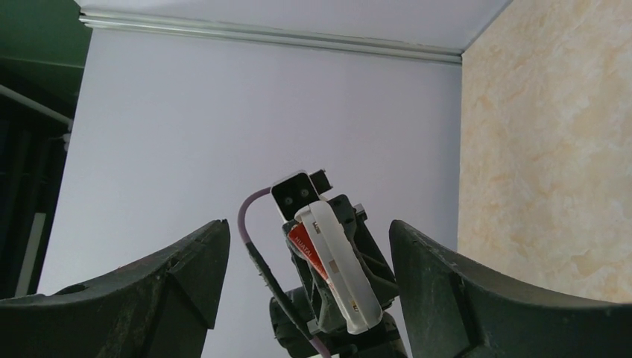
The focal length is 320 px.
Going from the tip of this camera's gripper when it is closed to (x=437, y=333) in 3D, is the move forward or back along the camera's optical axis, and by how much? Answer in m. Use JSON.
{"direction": "back", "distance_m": 0.059}

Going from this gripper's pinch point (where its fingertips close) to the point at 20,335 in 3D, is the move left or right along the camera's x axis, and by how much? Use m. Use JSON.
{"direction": "left", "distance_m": 0.039}

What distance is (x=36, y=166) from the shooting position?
6.243 feet

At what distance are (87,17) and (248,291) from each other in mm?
762

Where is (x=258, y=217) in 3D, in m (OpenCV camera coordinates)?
(-0.134, 0.085, 0.756)

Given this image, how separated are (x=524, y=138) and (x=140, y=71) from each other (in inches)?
33.26

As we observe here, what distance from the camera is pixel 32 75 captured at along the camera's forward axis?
164.3 cm

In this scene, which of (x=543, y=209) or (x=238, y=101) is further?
(x=238, y=101)

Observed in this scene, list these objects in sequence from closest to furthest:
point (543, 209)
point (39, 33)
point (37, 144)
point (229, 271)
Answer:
point (543, 209) → point (229, 271) → point (39, 33) → point (37, 144)

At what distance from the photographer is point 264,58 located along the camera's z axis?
2.669 ft

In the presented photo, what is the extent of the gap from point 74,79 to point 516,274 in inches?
79.74

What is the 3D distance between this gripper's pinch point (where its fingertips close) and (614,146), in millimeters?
411

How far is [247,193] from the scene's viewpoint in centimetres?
76.2

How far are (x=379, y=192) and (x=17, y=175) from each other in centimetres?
209.0

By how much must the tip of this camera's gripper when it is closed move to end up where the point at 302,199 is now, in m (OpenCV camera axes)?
(-0.009, -0.002, 0.173)

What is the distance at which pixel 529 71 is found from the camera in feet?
1.722

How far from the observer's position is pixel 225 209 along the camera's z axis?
2.473ft

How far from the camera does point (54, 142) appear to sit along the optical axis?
2.010 meters

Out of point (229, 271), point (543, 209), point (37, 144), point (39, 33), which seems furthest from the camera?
point (37, 144)

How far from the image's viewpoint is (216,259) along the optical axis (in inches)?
4.96

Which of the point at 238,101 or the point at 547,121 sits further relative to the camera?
the point at 238,101

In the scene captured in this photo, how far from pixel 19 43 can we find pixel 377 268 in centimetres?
193.4

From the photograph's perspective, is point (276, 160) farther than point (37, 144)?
No

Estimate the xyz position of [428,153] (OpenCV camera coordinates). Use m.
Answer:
(0.278, -0.069, 0.801)

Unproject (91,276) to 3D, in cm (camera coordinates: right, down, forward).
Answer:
(-50.4, 21.3, 71.5)

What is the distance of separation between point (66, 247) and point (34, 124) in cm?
163.0

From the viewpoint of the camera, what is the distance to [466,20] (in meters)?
0.696
